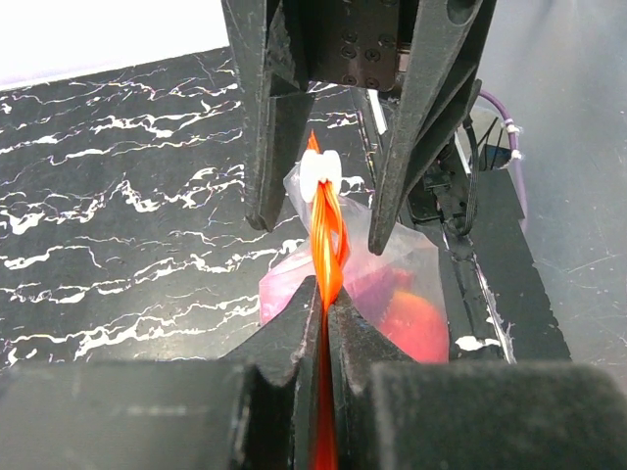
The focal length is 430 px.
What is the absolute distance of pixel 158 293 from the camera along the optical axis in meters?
0.444

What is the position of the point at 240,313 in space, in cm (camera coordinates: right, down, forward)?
(-7.2, 7.8, 42.2)

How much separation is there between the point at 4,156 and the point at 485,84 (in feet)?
2.040

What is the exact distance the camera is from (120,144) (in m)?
0.545

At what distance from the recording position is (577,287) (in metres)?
0.389

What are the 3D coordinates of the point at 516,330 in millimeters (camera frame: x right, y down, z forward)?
(186, 87, 377)

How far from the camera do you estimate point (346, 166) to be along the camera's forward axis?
0.484m

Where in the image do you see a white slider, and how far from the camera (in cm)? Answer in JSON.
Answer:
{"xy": [319, 171], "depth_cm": 12.7}

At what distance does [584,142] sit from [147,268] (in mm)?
501

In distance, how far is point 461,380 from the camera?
1.28 inches

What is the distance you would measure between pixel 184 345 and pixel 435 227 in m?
0.278

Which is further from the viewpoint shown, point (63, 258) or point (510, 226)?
point (63, 258)

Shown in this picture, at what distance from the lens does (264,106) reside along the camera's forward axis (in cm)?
14.0

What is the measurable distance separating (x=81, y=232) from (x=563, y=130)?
56.3 centimetres

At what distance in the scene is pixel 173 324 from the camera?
426 millimetres

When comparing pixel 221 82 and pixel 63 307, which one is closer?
pixel 63 307

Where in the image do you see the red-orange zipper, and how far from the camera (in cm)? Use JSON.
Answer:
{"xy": [324, 236], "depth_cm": 12.3}

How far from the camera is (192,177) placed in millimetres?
506

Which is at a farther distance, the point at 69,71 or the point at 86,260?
the point at 69,71
